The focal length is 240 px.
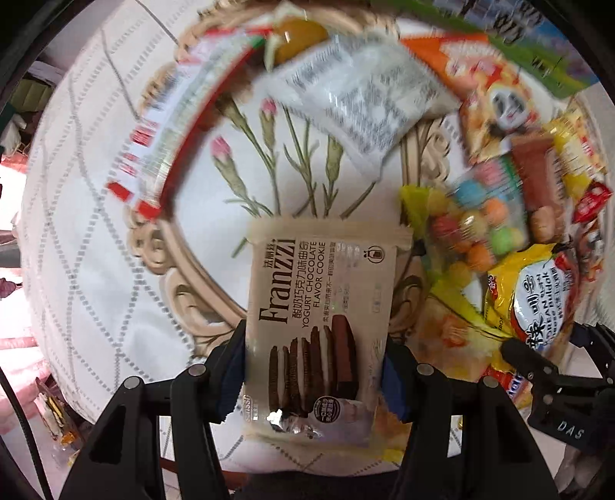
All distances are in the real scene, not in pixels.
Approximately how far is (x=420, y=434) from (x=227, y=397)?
0.209 ft

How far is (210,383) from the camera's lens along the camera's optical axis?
0.069m

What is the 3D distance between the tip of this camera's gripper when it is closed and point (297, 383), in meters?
0.046

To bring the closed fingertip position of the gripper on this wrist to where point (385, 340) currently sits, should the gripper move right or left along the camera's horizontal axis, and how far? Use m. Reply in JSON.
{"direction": "right", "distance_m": 0.031}

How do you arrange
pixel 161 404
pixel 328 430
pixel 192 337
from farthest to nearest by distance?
pixel 192 337 > pixel 328 430 > pixel 161 404

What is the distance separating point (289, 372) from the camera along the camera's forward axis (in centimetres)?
8.9

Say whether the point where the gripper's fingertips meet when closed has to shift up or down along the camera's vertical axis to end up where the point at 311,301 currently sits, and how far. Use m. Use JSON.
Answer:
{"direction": "up", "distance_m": 0.019}

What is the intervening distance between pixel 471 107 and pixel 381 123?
0.057 metres

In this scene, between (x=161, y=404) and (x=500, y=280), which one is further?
(x=500, y=280)

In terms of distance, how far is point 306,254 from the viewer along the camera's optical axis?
0.287 feet

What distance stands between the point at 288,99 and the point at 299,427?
15.0cm

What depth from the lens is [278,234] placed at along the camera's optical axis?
0.087 meters

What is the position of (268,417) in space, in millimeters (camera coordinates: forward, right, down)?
(86, -18, 69)

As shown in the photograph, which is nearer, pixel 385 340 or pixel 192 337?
pixel 385 340

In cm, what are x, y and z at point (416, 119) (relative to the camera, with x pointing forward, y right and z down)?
(9.3, 5.3, -7.0)

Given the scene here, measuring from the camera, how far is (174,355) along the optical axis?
0.380ft

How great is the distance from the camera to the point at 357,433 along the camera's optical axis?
0.085 meters

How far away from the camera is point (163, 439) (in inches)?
4.63

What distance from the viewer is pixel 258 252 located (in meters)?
0.088

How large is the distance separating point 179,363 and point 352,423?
0.333 ft

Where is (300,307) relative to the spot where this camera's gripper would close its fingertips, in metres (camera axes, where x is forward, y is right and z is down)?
(-0.041, -0.003, -0.017)

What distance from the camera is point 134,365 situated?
11.3 cm

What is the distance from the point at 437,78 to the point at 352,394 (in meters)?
0.162

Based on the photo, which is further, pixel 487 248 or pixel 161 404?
pixel 487 248

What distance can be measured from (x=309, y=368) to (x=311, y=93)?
12.2 centimetres

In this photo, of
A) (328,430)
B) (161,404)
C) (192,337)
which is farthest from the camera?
(192,337)

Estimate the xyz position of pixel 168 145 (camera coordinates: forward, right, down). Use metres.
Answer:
(0.094, -0.072, -0.058)
